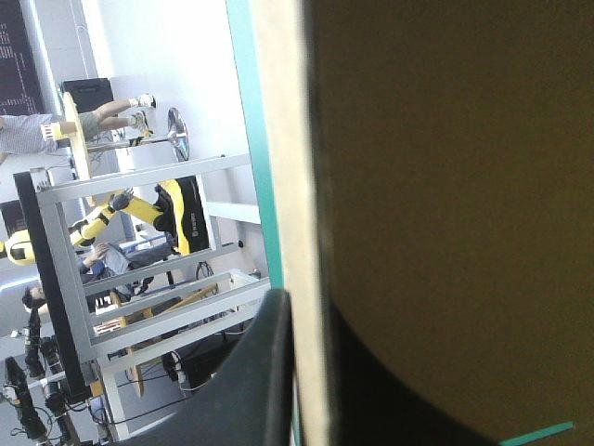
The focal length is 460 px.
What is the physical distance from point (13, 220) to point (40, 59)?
2.198m

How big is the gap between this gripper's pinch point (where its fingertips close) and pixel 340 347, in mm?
36

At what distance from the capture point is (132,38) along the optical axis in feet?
12.895

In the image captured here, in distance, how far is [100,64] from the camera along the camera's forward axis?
16.215ft

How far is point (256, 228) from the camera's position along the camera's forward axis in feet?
9.456

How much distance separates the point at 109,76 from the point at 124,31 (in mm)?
948

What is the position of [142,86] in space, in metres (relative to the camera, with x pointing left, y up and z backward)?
(1.299, 0.975, -3.978)

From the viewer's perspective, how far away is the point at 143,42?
3.712 metres

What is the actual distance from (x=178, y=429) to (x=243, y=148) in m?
2.547

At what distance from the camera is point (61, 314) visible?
1501mm

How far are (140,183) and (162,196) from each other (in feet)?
5.726

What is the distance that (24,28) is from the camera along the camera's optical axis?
180.21 inches

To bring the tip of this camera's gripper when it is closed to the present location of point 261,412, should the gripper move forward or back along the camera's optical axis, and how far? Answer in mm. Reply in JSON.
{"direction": "back", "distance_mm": 54}

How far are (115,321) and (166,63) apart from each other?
5.974 feet

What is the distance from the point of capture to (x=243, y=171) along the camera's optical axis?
8.870 ft

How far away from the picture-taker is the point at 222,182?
301.5 centimetres

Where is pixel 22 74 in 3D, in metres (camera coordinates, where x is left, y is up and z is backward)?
(2.687, 1.245, -4.611)

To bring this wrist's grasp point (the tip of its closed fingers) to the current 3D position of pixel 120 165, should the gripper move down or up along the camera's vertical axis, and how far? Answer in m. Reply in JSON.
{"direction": "up", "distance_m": 0.333}

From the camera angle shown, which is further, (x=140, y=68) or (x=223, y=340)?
(x=140, y=68)

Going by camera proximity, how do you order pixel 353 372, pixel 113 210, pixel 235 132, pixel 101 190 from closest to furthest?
pixel 353 372
pixel 101 190
pixel 235 132
pixel 113 210

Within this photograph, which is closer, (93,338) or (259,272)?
(93,338)

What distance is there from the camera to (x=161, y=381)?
2297mm

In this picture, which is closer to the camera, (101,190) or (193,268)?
(101,190)

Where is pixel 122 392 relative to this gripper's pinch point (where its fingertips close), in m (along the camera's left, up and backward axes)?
(0.804, -0.872, -2.052)

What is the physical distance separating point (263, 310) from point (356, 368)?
1.17 inches

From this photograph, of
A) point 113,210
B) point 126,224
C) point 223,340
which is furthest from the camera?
point 126,224

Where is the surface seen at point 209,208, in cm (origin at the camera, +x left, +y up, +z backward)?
(57.5, -5.9, -314.1)
